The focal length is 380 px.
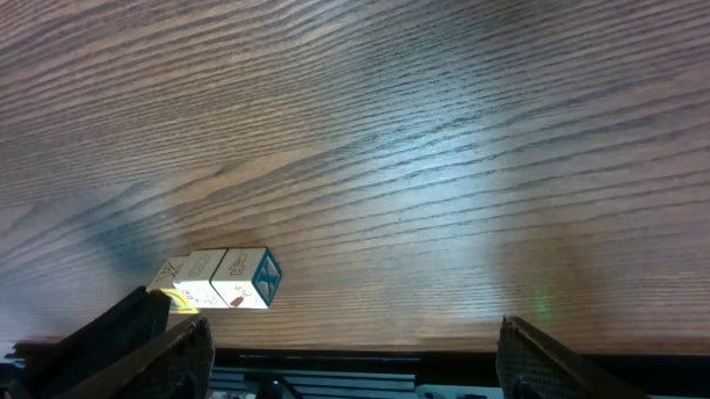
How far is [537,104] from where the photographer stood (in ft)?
0.51

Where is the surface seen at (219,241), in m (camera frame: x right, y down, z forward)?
(-0.095, 0.030, 0.263)

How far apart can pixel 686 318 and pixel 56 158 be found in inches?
15.71

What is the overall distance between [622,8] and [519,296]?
168 mm

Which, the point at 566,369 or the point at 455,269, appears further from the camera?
the point at 455,269

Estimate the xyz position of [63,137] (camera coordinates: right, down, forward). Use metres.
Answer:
(-0.177, -0.038, 0.224)

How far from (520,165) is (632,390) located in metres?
0.13

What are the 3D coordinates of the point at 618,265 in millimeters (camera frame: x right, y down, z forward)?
(143, 36, 204)

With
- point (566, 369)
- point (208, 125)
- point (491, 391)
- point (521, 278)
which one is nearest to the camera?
point (566, 369)

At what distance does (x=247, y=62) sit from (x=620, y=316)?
10.13 inches

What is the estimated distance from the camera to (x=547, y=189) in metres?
0.18

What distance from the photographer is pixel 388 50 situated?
0.15 metres

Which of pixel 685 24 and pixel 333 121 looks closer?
pixel 685 24

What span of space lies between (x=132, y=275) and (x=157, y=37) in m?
0.23

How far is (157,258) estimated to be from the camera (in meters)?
0.29

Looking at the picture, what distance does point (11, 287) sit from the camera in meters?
0.39

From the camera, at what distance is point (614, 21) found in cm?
13.1

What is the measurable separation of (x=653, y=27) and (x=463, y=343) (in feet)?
0.76

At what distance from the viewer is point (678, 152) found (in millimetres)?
156

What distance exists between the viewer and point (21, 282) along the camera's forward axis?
0.38 meters

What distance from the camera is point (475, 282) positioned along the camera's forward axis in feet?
0.78

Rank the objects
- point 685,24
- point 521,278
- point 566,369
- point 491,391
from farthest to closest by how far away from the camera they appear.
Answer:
point 491,391 > point 521,278 > point 685,24 > point 566,369

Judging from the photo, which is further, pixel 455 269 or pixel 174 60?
pixel 455 269
